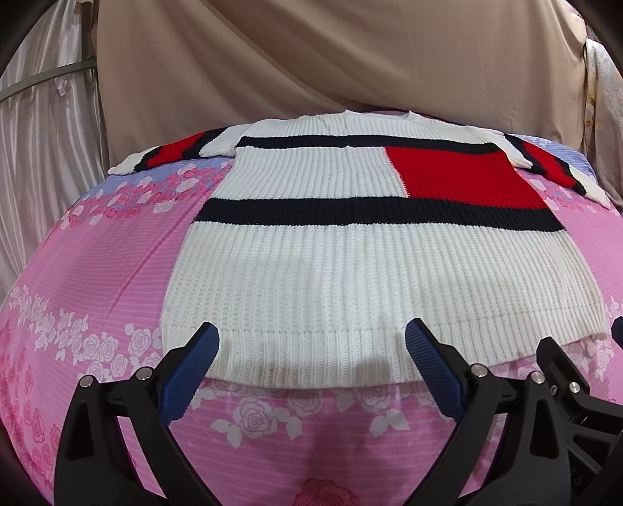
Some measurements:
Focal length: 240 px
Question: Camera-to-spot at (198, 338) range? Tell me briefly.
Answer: Close to 0.092 m.

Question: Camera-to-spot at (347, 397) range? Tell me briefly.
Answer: Close to 0.120 m.

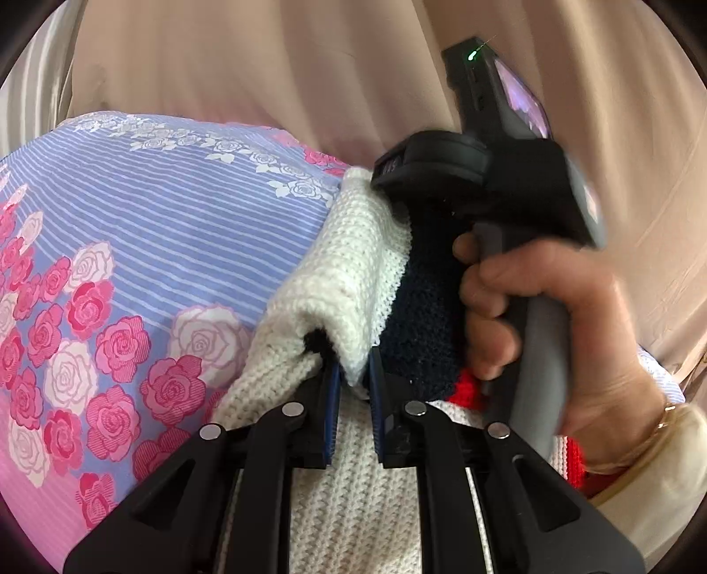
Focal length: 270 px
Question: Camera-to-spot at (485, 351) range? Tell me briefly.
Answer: Close to 0.116 m.

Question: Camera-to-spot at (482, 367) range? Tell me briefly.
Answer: Close to 0.120 m.

